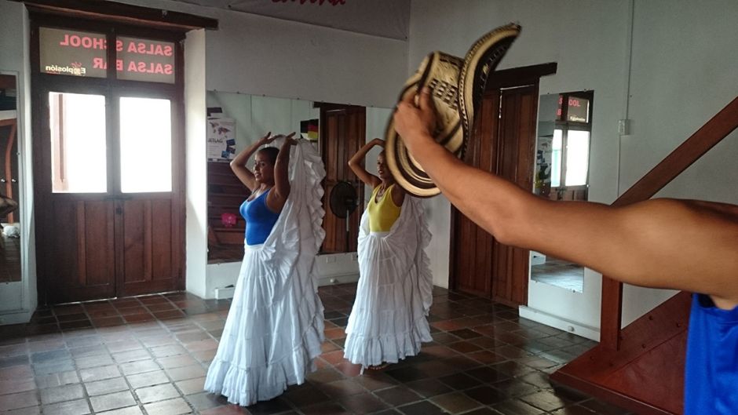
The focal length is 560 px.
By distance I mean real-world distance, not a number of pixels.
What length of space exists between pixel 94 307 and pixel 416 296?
3460 millimetres

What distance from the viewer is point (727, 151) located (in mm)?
4164

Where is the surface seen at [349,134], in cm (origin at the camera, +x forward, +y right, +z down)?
(727, -25, -95)

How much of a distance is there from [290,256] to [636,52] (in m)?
3.45

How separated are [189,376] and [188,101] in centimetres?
345

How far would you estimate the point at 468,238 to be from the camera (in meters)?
6.69

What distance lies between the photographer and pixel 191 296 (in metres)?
6.30

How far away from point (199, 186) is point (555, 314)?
157 inches

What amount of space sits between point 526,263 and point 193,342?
3.43 meters

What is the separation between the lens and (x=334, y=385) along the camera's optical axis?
12.8ft

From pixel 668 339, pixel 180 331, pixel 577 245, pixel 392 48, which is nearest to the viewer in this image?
pixel 577 245

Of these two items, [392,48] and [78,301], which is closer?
[78,301]

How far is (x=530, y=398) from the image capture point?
3.77 metres

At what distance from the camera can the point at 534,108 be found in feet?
19.0

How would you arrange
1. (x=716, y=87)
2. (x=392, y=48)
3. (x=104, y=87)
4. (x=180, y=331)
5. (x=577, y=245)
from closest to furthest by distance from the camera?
1. (x=577, y=245)
2. (x=716, y=87)
3. (x=180, y=331)
4. (x=104, y=87)
5. (x=392, y=48)

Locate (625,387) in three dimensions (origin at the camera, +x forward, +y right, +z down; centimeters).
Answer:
(368, 170, 120)

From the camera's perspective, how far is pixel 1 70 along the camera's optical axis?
496 cm

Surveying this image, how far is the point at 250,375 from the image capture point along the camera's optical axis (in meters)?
3.44

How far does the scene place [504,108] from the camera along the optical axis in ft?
20.2

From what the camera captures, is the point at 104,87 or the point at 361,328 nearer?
the point at 361,328

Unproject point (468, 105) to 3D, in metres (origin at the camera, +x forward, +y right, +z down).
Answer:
(1.16, 0.21, -0.21)

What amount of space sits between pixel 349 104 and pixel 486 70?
595cm
